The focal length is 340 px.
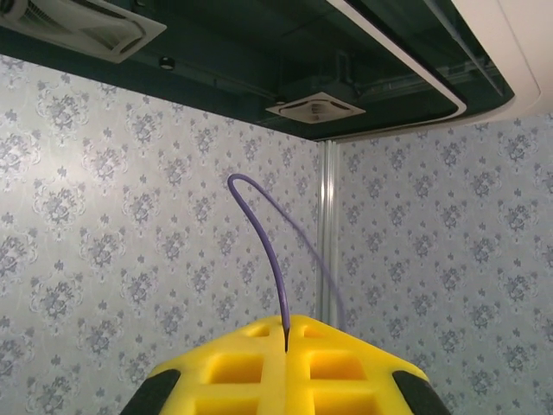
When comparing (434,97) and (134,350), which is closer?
(134,350)

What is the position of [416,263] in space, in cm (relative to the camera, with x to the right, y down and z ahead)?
(30.0, 12.2, 74.8)

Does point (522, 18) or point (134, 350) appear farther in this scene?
point (522, 18)

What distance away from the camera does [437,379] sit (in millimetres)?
712

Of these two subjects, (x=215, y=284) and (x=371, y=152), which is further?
(x=371, y=152)

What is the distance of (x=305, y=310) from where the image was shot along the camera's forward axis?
85.8 centimetres

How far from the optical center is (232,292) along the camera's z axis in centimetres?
68.4

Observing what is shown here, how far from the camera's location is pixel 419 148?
74.5cm

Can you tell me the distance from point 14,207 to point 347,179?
679 mm

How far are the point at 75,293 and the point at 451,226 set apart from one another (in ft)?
2.257

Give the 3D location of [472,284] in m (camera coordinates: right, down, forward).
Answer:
(0.383, 0.153, 0.672)

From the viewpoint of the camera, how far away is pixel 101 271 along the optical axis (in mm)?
503

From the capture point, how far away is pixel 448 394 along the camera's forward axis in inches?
27.43

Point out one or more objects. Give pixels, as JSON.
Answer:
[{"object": "purple cable", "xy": [271, 252]}]

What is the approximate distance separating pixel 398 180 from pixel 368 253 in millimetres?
191

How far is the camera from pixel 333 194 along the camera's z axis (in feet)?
2.898

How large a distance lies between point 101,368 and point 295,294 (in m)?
0.447

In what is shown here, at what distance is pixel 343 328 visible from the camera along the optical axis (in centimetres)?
86.7
